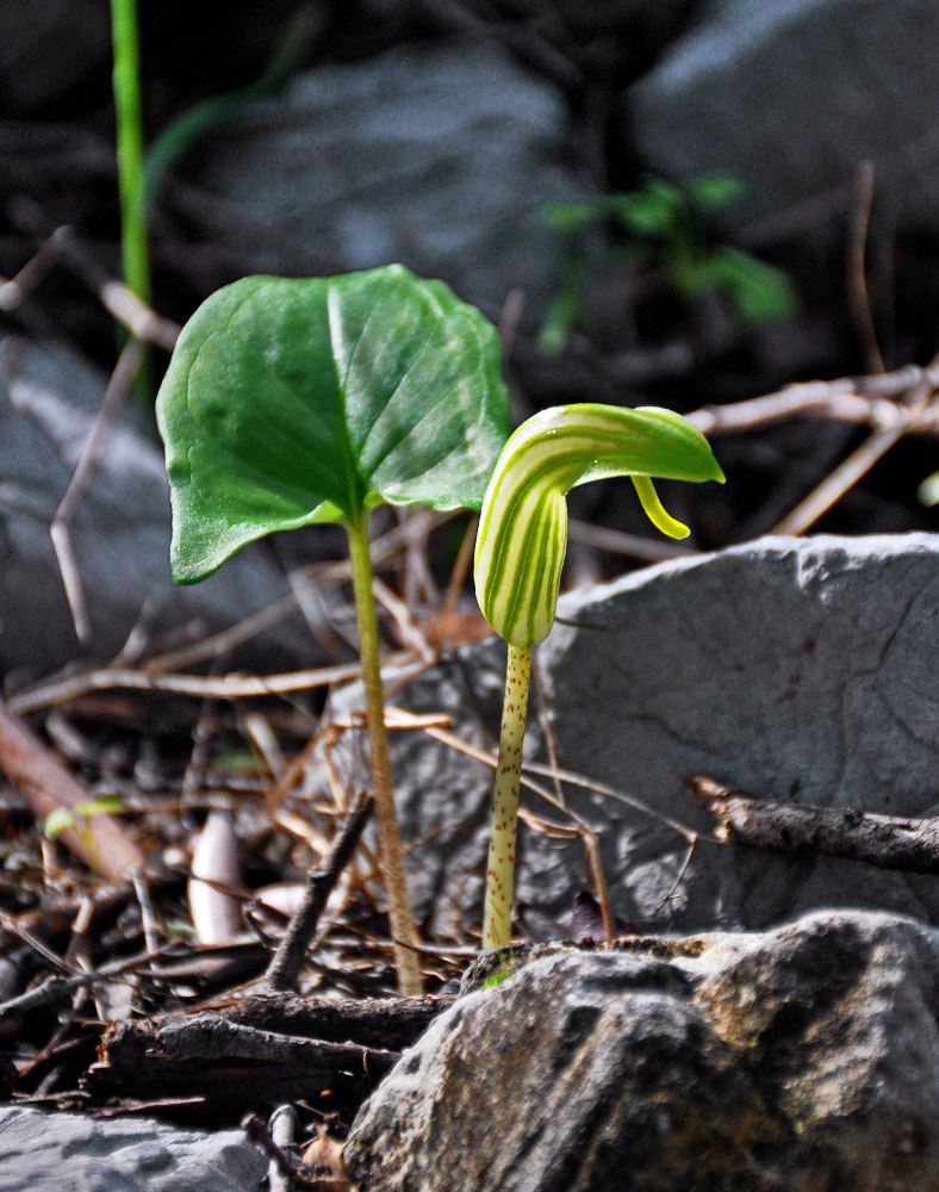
<question>What would you say the width of the fallen stick at (261, 1051) is? Answer in a sentence.</question>
<answer>My estimate is 13 mm.</answer>
<question>Give me a length estimate for the green plant stem at (381, 764). Tell me briefly.</question>
<answer>About 65 mm, I think.</answer>
<question>Check the length of the speckled stem at (507, 802). Answer in a sentence.</question>
<answer>It comes to about 39 mm.</answer>
<question>What is the longest dimension of the gray rock at (395, 172)? Tell me briefly.</question>
<answer>Roughly 101 mm.</answer>
<question>Estimate the actual length of the dry grass blade at (85, 480). Answer in a sentence.</question>
<answer>It's about 58 mm long.</answer>
